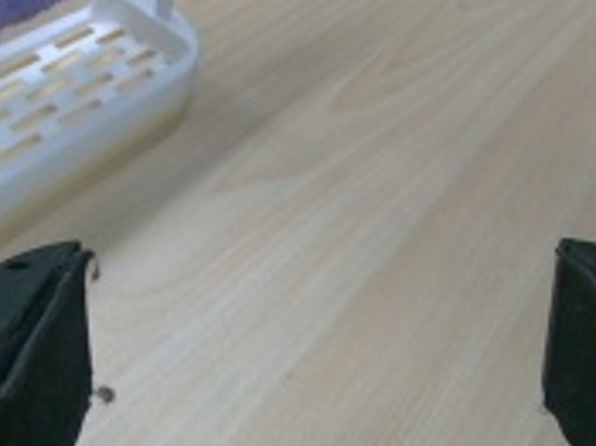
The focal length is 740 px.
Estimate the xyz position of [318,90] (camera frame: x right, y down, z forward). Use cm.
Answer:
(0.9, -6.4, 35.8)

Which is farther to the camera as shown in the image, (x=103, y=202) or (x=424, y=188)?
(x=424, y=188)

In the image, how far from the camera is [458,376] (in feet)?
0.880

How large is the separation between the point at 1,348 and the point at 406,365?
8.21 inches

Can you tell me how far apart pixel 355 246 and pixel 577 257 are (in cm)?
20.4

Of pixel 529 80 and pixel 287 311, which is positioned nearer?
pixel 287 311

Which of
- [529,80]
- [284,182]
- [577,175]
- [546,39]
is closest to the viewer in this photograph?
[284,182]

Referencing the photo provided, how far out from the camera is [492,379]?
10.69 inches

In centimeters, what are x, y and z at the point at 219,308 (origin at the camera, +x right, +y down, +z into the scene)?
(-2.8, 3.0, 25.9)

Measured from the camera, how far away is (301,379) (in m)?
0.249

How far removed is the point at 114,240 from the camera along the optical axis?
0.872ft

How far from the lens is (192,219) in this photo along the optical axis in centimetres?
28.2

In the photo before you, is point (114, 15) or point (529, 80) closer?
point (114, 15)

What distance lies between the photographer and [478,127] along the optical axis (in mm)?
372

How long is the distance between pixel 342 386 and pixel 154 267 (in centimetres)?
7.8

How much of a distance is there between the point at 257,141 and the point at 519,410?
0.497 feet

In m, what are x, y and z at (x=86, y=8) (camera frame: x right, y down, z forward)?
(-0.094, -0.095, 0.326)

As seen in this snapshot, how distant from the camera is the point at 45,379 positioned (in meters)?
0.079

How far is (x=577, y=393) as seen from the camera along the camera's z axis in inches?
3.64

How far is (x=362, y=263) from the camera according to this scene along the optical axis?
0.292 meters

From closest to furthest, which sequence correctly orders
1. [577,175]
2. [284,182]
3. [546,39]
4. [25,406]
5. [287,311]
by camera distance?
[25,406] < [287,311] < [284,182] < [577,175] < [546,39]

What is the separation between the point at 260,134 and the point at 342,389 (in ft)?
0.409

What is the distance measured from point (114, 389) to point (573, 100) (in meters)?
0.302
